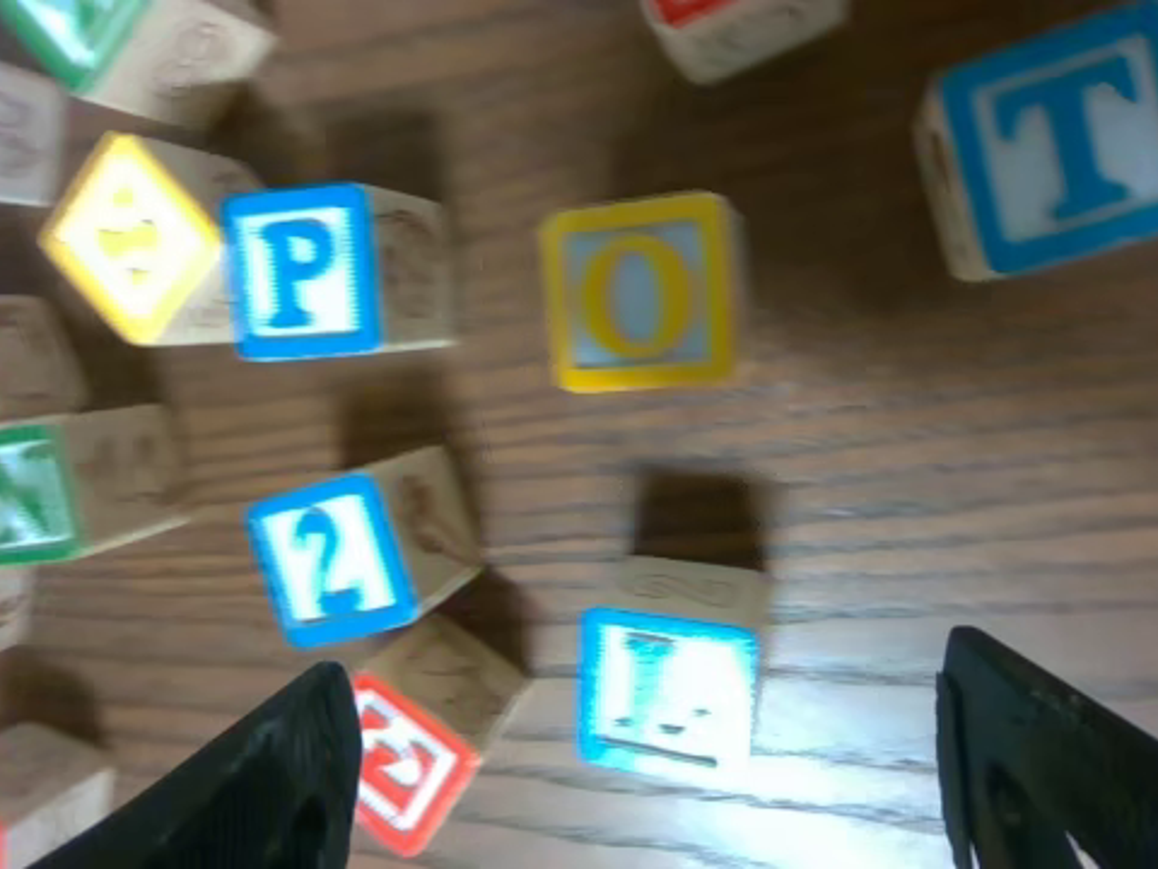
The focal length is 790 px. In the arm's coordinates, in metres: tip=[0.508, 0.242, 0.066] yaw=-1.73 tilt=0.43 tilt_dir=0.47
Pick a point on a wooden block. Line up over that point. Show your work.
Wooden block: pixel (68, 481)
Spot straight below the gripper: (686, 618)
Offset right in the picture ≈ -0.131 m
Offset up in the picture ≈ 0.017 m
Picture right, in the arm's axes = (cos(yaw), sin(yaw)) = (cos(-1.73), sin(-1.73)) = (-0.159, -0.987)
Picture up, in the arm's axes = (-sin(yaw), cos(yaw)) = (0.987, -0.159)
Move = offset right × picture right + offset up × picture up = -0.131 × (-0.159, -0.987) + 0.017 × (0.987, -0.159) = (0.038, 0.127) m
New position = tip + move = (0.508, 0.242) + (0.038, 0.127) = (0.546, 0.369) m
Length of the move = √(0.038² + 0.127²) = 0.133 m
Lined up before moving (within 0.02 m)? 0.133 ≥ 0.02, so no
